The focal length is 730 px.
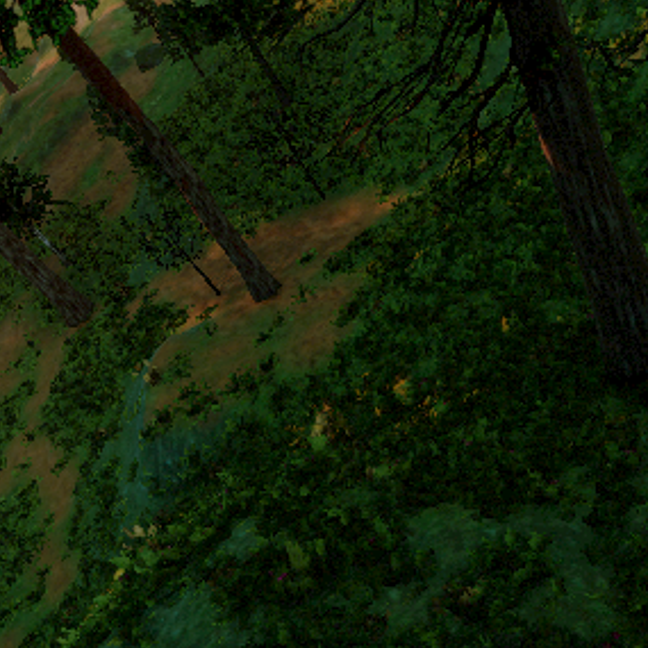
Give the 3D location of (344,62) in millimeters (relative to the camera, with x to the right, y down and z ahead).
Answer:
(873, -9312, 27101)

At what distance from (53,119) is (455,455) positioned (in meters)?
40.0

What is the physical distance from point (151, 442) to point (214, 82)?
803 inches

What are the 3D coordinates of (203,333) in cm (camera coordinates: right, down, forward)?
(-332, 35, 2107)

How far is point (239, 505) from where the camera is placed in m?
11.5

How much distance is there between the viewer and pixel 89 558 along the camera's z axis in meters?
19.9

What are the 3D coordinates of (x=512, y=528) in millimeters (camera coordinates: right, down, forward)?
(2156, 2340, 7932)

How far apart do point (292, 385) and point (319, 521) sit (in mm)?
8281

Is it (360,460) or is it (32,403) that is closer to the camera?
(360,460)

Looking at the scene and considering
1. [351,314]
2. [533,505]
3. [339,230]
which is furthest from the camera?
[339,230]

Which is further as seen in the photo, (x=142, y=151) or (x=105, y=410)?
(x=142, y=151)

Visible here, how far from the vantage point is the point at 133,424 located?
70.4ft

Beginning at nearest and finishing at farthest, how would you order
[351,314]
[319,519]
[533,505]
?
[533,505], [319,519], [351,314]

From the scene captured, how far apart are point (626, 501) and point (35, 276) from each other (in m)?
25.6

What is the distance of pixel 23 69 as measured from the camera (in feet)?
201

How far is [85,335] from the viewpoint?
91.8 ft

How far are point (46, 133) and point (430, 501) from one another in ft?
131

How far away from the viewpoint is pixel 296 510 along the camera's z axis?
9831 millimetres

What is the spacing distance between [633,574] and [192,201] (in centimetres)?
1518

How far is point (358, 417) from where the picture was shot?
49.1 ft

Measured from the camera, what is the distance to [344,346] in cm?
1676

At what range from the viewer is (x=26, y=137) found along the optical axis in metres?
45.3

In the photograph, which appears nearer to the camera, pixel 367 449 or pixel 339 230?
pixel 367 449
